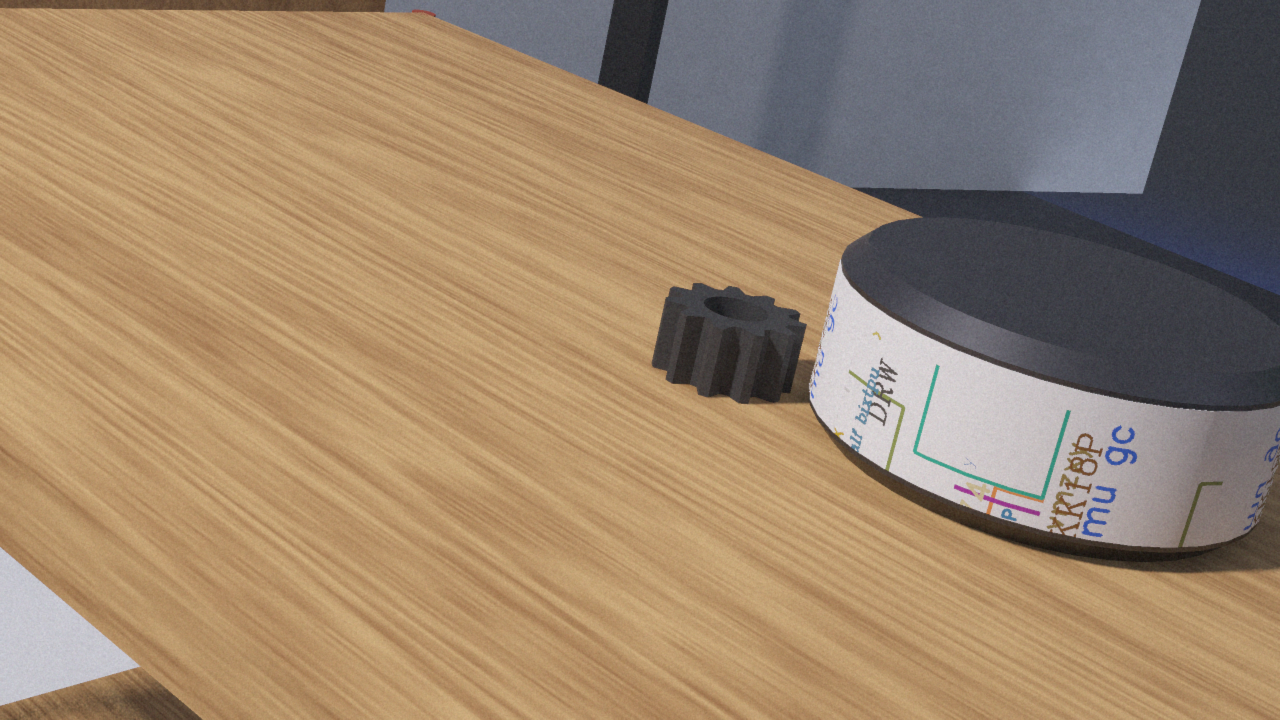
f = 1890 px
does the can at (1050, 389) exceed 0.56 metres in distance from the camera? no
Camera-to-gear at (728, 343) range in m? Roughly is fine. approximately 0.35 metres
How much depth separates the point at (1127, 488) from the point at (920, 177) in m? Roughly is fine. approximately 5.08 metres
